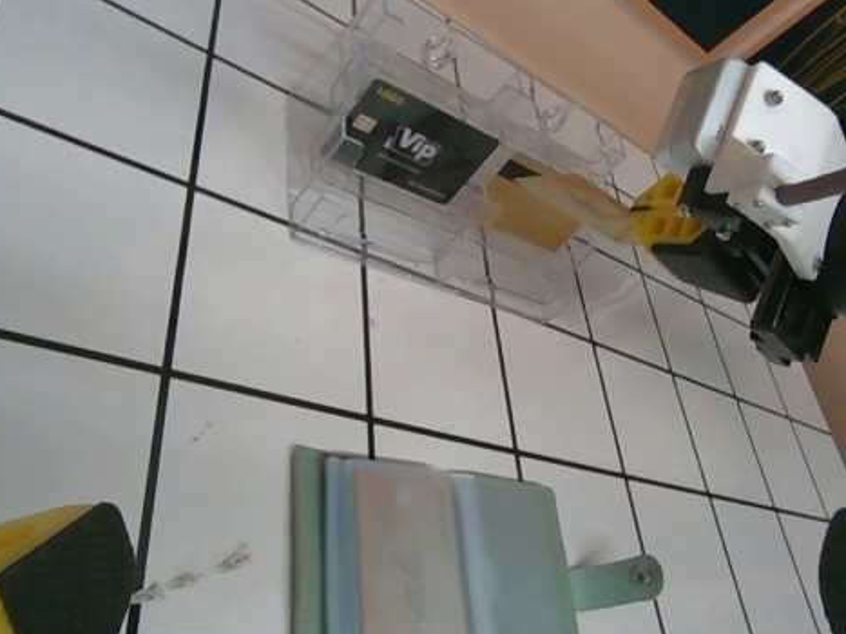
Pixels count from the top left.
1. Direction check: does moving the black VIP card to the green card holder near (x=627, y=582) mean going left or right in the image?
right
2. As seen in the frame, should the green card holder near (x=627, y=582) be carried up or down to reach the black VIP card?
up
